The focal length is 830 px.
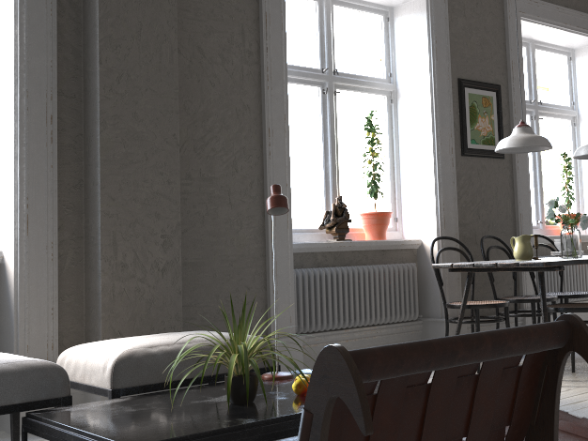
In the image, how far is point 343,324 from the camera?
227 inches

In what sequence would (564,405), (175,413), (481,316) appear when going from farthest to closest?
(481,316) → (564,405) → (175,413)

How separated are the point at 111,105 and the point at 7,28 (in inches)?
26.1

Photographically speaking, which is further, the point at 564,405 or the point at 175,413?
the point at 564,405

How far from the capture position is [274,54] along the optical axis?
532 centimetres

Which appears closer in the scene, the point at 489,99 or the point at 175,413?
the point at 175,413

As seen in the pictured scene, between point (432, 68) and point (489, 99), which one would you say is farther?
point (489, 99)

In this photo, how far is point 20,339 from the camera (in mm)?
4285

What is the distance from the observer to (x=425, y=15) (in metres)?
6.24

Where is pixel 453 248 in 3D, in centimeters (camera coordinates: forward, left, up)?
(596, -115, -20)

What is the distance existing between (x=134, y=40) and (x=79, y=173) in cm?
77

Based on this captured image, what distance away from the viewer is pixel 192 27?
499 cm

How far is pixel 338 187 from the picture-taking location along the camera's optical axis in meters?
6.13

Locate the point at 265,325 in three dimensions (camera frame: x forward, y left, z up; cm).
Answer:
(520, 17, -64)

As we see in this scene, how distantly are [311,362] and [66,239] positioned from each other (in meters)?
1.96

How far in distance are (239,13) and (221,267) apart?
1.59 metres

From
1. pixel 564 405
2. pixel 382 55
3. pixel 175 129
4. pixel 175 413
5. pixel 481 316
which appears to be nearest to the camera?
pixel 175 413

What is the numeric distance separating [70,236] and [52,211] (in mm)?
175

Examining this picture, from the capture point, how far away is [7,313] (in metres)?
4.38

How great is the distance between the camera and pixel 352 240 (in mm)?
6151

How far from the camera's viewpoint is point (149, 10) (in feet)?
15.1

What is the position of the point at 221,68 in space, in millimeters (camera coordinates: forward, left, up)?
(5100, 444, 929)

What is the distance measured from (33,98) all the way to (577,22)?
16.8 feet
